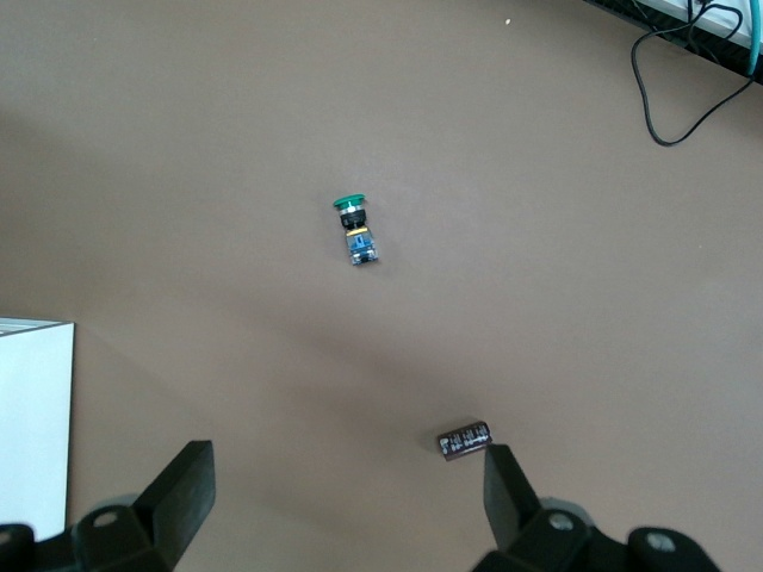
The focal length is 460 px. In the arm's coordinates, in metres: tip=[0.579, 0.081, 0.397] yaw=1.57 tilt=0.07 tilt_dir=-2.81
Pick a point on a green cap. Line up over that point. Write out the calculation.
Green cap: at (348, 201)
Where the gripper would land: (380, 321)
Offset right in the image ≈ -0.034 m
Offset up in the image ≈ 0.141 m
Image right, in the arm's axes = (cos(yaw), sin(yaw)) = (cos(1.57), sin(1.57)) = (0.001, 1.000)
Image up, in the arm's axes = (-sin(yaw), cos(yaw)) = (-1.000, 0.001)
Move = offset right × image right + offset up × image up = -0.034 × (0.001, 1.000) + 0.141 × (-1.000, 0.001) = (-0.141, -0.034) m
Goal = tip + move = (0.579, 0.081) + (-0.141, -0.034) = (0.438, 0.047) m
Distance to move = √((-0.141)² + (-0.034)²) = 0.145 m
Lined up before moving (within 0.02 m)? 0.145 ≥ 0.02, so no
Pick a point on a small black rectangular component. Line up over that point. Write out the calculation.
Small black rectangular component: at (472, 437)
Where the gripper would land: (380, 321)
Offset right in the image ≈ 0.108 m
Offset up in the image ≈ -0.139 m
Image right, in the arm's axes = (cos(yaw), sin(yaw)) = (cos(1.57), sin(1.57)) = (0.001, 1.000)
Image up, in the arm's axes = (-sin(yaw), cos(yaw)) = (-1.000, 0.001)
Move = offset right × image right + offset up × image up = 0.108 × (0.001, 1.000) + (-0.139) × (-1.000, 0.001) = (0.139, 0.108) m
Goal = tip + move = (0.579, 0.081) + (0.139, 0.108) = (0.718, 0.189) m
Distance to move = √(0.139² + 0.108²) = 0.176 m
Lined up before moving (within 0.02 m)? 0.176 ≥ 0.02, so no
